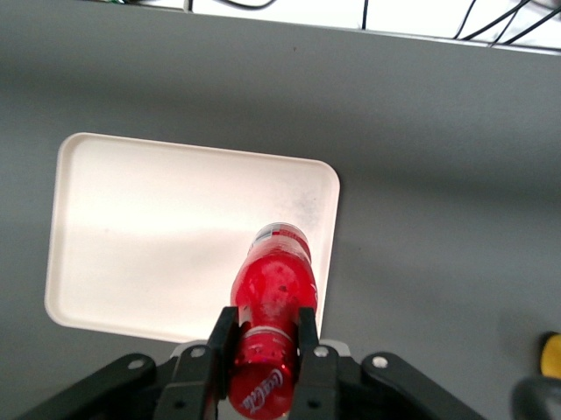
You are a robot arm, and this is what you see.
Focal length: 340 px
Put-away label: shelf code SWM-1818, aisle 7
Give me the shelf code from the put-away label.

SWM-1818

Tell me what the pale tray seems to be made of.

Smooth plastic, it seems

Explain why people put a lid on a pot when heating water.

A lid traps heat and steam, so the water boils sooner.

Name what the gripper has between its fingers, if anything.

A red Coca-Cola bottle

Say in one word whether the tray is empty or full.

Empty

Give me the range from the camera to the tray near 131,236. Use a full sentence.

The depth at the tray near 131,236 is 46.5 cm.

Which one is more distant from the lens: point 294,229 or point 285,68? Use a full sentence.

Of point 294,229 and point 285,68, the one sitting further away is point 285,68.

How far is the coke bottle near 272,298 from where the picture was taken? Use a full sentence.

From where the picture was taken, the coke bottle near 272,298 is about 16.3 cm away.

